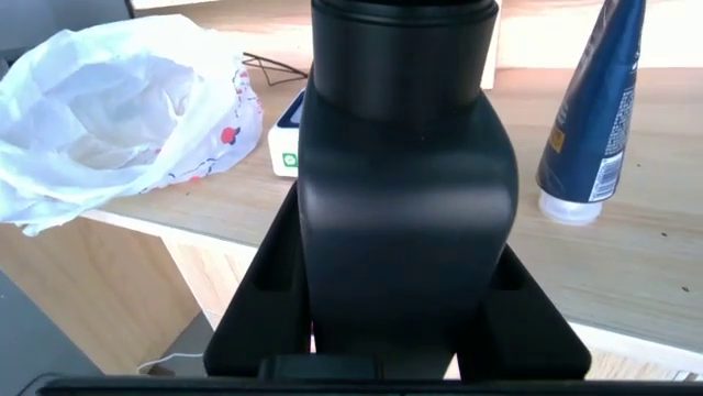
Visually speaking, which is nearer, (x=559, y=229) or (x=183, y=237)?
(x=559, y=229)

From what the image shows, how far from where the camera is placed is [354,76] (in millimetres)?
60

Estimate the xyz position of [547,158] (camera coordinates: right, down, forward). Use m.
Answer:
(0.152, -0.030, 0.275)

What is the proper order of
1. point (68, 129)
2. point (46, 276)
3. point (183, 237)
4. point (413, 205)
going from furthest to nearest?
point (46, 276) → point (68, 129) → point (183, 237) → point (413, 205)

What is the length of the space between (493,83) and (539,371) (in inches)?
21.60

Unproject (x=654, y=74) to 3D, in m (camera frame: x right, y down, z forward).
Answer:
(0.403, -0.165, 0.473)

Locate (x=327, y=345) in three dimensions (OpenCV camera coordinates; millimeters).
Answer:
(-5, 35, 86)

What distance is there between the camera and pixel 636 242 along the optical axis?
0.272 meters

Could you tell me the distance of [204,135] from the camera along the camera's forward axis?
405mm

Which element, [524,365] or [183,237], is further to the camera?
[183,237]

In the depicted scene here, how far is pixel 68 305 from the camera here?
3.348ft

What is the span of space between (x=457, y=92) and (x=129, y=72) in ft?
1.964

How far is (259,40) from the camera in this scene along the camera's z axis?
2.459 feet

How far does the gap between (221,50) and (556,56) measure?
0.489m

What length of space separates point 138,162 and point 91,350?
952mm

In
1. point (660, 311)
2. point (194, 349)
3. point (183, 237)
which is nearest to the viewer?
point (660, 311)

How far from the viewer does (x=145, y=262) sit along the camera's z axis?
119.1 cm

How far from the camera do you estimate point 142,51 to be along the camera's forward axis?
0.503 metres

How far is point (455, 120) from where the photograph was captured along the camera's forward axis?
0.064 meters

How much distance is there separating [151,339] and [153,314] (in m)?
0.098

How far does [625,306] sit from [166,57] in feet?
1.951

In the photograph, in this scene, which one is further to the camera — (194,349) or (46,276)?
(194,349)

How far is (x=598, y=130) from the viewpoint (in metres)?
0.230
